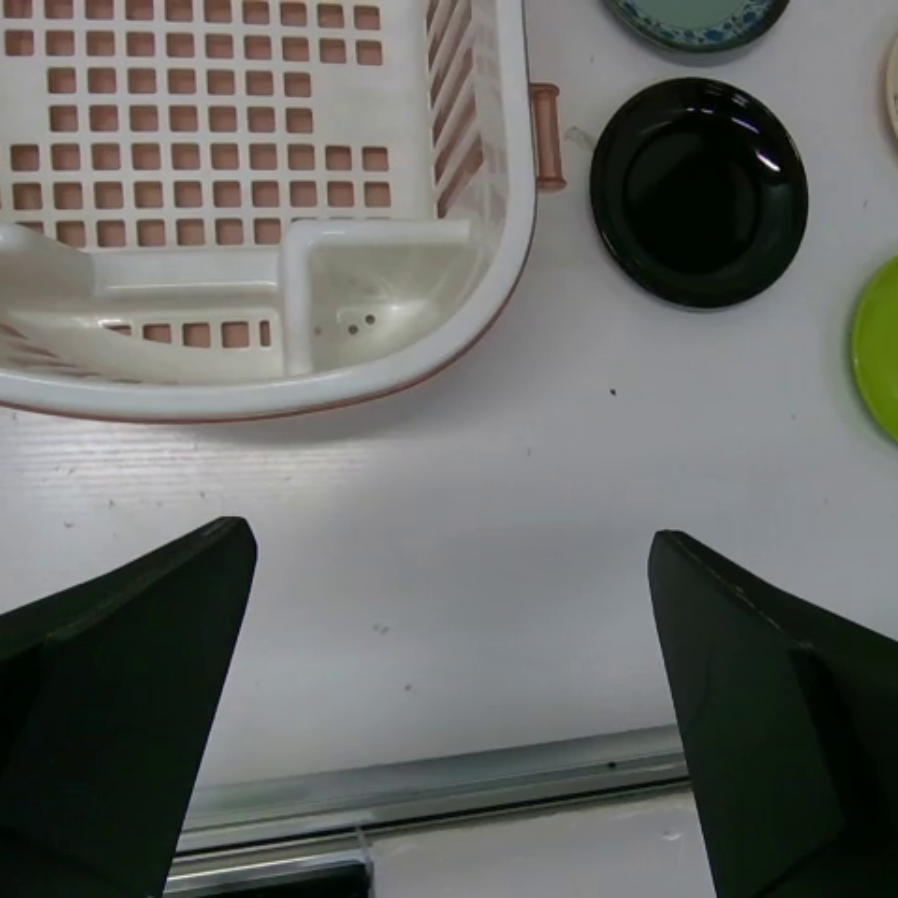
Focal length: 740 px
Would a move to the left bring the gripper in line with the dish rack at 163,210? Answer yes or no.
Yes.
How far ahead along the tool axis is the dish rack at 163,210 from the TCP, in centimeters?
29
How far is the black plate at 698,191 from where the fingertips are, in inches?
16
